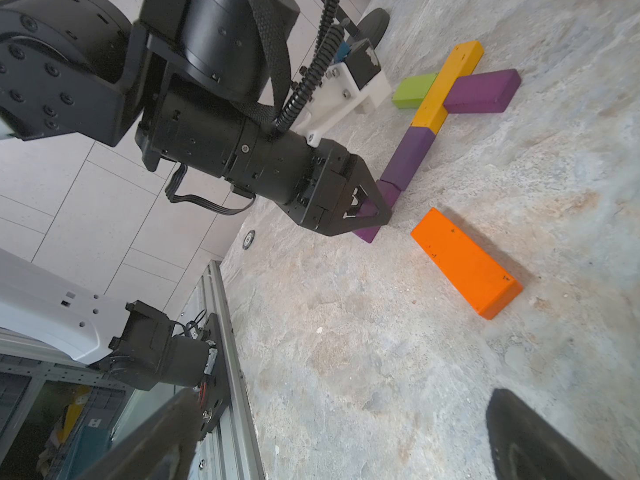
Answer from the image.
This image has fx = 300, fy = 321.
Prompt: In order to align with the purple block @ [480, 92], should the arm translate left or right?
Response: Right.

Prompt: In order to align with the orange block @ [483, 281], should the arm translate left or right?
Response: Right.

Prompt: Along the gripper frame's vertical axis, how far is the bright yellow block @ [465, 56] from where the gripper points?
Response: Up 10.2cm.

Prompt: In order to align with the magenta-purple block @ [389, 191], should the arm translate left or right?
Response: Right.

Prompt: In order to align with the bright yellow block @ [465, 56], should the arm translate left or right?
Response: Right.

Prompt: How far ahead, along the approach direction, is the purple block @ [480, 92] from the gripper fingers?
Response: 22.0cm.

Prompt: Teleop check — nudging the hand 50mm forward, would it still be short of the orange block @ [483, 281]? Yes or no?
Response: Yes.

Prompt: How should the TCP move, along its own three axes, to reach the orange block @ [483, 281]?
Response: Right 8.8cm, down 2.2cm, forward 9.3cm.

